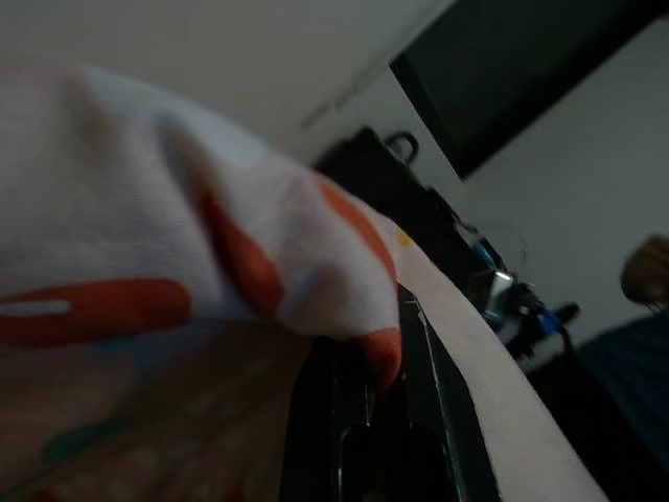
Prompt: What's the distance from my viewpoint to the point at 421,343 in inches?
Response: 3.0 inches

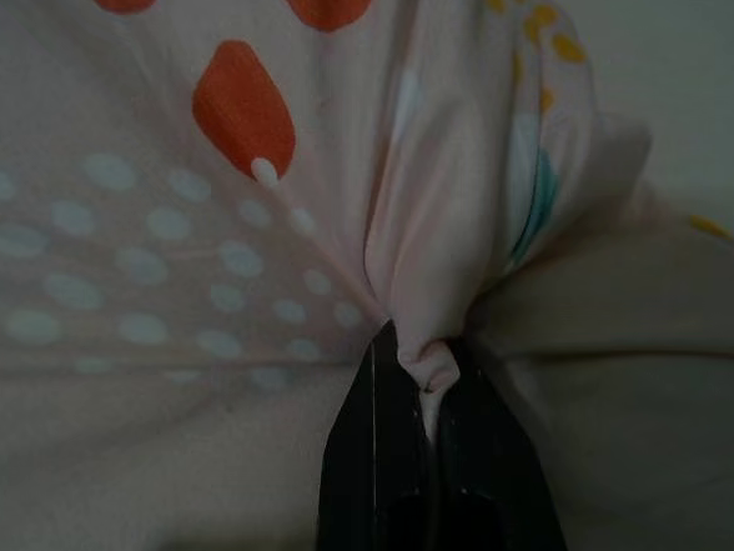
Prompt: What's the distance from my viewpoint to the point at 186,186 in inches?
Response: 3.6 inches

